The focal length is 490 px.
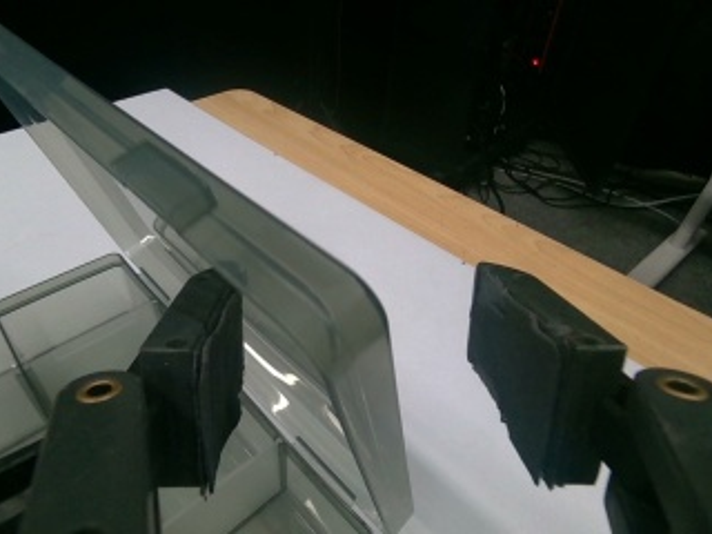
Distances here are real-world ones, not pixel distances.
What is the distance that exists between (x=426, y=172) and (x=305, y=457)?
56.76 inches

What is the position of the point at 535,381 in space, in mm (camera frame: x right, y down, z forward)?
(28, 18, 78)

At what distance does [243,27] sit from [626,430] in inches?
43.69

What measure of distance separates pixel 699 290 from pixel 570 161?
64.1cm

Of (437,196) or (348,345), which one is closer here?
(348,345)

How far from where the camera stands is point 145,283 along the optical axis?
0.771 feet

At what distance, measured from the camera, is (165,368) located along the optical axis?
0.07 meters

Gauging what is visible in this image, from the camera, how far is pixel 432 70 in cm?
137.3

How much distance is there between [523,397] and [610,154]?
167.3 centimetres

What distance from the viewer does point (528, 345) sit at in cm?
7.9

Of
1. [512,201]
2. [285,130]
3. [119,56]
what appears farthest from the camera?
[512,201]

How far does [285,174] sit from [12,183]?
0.22m

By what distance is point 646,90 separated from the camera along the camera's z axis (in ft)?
4.63

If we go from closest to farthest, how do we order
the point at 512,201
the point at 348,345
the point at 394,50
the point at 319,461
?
the point at 348,345 < the point at 319,461 < the point at 394,50 < the point at 512,201

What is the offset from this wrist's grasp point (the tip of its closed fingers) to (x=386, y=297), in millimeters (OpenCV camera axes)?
(19, 12, 189)

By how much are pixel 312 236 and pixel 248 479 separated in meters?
0.19

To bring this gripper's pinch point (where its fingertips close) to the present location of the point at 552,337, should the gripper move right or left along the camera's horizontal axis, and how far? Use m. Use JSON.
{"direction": "right", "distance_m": 0.030}

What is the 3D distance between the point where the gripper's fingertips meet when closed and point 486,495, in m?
0.15

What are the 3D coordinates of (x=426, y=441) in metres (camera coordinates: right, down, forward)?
(0.033, 0.082, 0.230)

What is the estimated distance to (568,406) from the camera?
2.84 inches

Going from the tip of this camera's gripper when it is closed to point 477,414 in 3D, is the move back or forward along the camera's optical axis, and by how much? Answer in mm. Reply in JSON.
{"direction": "forward", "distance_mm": 131}

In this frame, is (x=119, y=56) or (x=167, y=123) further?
(x=119, y=56)

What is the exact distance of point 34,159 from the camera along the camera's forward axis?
396 millimetres

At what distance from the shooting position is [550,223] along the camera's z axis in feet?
5.07

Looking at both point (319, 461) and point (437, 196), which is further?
point (437, 196)

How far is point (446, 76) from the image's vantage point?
4.476 ft

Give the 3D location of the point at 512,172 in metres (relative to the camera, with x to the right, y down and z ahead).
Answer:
(0.553, -0.336, 1.767)
